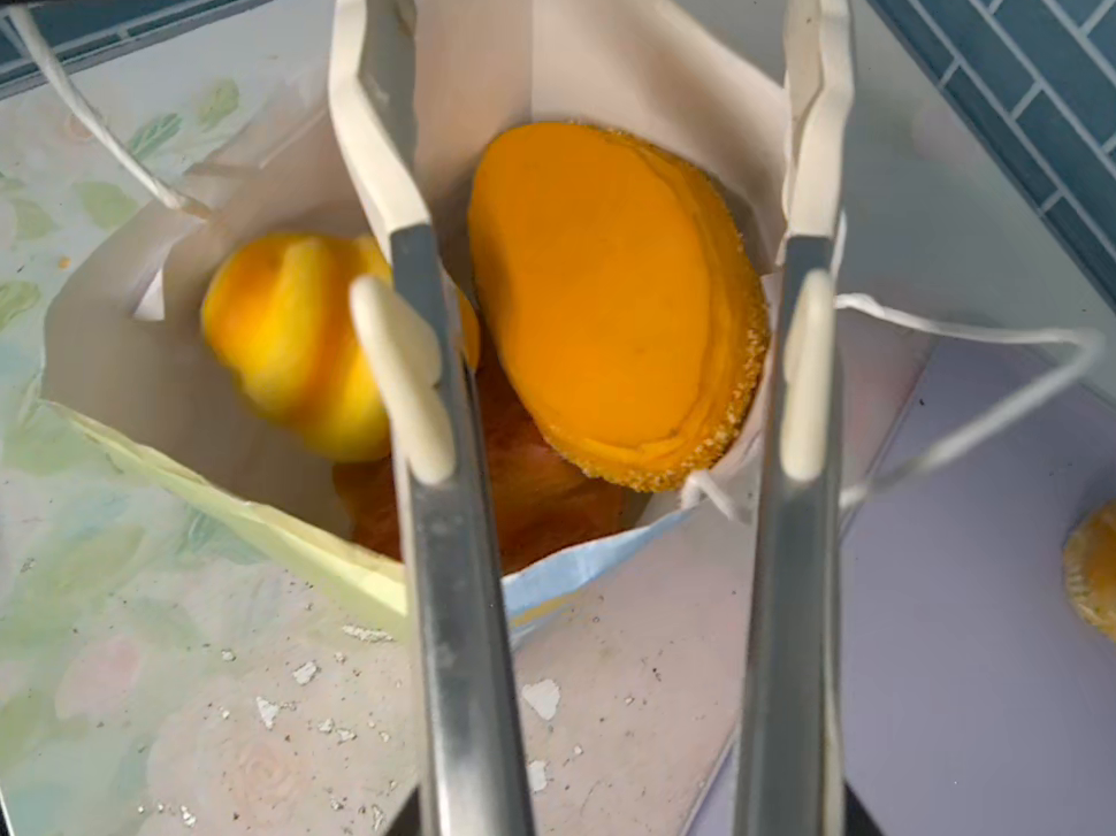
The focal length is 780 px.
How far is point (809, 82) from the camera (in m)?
0.124
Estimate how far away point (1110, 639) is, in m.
0.462
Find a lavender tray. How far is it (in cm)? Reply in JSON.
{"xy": [1047, 782], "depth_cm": 43.4}
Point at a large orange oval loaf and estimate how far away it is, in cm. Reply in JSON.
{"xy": [618, 292], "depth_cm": 24.9}
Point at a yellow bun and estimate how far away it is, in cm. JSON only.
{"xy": [295, 329], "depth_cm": 22.1}
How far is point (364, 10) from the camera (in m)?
0.127
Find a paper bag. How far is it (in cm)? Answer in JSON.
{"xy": [568, 7], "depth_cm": 27.3}
